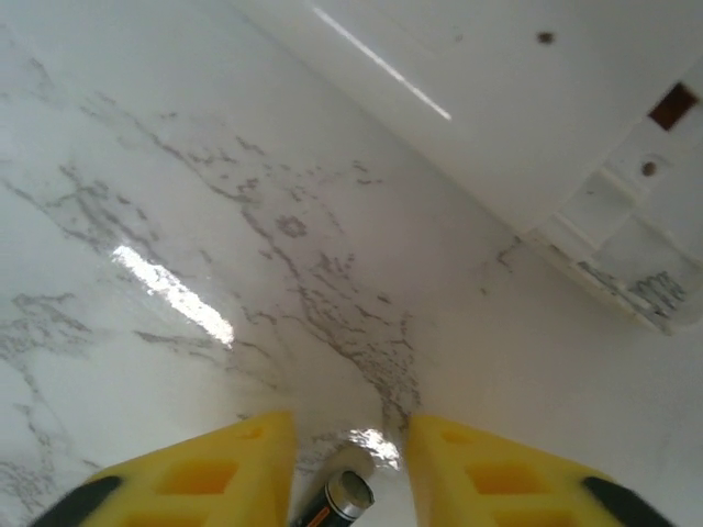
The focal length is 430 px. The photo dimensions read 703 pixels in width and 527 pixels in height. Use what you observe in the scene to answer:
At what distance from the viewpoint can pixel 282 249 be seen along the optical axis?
0.280ft

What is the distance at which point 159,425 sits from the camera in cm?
9.7

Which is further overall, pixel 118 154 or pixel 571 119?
pixel 118 154

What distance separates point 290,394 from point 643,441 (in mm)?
75

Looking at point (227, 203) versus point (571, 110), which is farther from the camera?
point (227, 203)

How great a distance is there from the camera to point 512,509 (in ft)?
0.187

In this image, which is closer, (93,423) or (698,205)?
(698,205)

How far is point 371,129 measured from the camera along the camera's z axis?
0.079 metres

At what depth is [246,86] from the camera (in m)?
0.079

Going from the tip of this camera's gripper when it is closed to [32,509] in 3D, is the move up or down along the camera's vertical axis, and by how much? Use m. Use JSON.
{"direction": "down", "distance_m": 0.023}

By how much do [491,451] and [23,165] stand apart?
4.06 inches

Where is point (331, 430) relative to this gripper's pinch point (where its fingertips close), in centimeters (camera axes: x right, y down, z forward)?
(-0.5, 0.0, 0.1)

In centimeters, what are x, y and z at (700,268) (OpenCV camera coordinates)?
(6.5, 0.0, 8.0)

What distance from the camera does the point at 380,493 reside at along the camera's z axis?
9.7 cm

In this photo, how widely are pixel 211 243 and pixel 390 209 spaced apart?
0.036 meters

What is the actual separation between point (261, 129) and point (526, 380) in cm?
7.2

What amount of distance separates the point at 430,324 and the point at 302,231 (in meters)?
0.031

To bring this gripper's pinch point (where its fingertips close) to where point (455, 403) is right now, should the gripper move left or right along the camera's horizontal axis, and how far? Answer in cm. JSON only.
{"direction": "right", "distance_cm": 2.1}

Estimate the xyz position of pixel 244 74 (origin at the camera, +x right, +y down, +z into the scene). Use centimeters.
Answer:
(-1.9, -3.5, 7.8)

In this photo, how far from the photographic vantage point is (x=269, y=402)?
0.093 meters

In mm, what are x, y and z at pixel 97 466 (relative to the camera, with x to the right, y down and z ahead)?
(-60, 47, 101)

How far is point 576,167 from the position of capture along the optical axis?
6.3 cm

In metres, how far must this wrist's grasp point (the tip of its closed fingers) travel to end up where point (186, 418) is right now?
0.038

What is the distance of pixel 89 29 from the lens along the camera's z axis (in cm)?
7.8

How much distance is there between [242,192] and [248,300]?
0.022 m
